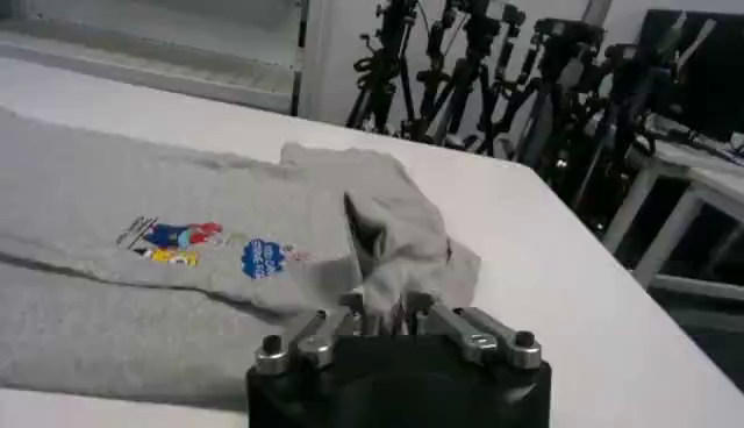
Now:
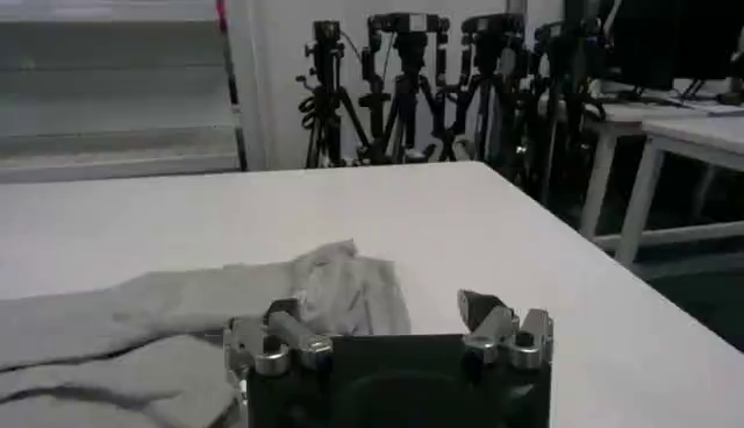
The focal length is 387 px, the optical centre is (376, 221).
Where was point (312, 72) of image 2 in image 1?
[377, 33]
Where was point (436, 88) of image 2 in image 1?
[493, 81]
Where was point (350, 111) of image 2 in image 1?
[404, 82]
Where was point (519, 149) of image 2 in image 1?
[559, 162]
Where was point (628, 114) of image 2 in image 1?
[677, 156]
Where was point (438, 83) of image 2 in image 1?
[497, 76]
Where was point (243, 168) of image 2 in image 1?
[293, 112]
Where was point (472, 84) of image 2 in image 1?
[530, 85]
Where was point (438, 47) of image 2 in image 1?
[507, 39]
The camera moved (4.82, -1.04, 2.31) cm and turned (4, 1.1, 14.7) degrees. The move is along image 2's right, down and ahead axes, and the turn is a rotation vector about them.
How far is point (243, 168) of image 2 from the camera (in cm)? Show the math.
Same point in image 1: (293, 112)
Lens distortion: small
Without the rotation = (293, 112) rotated by (-4, -1.1, -14.7) degrees = (265, 165)
Disparity in x = 265 − 243 = 22 px
Pixels from centre = 265 − 376 = -111 px
Depth = (focal length × move right − pixels from centre × move ahead) ÷ disparity = (387 × 4.82 − (-111) × 2.31) ÷ 22 = (1865.34 − (-256.41)) ÷ 22 = 2121.75 ÷ 22 = 96.4 cm
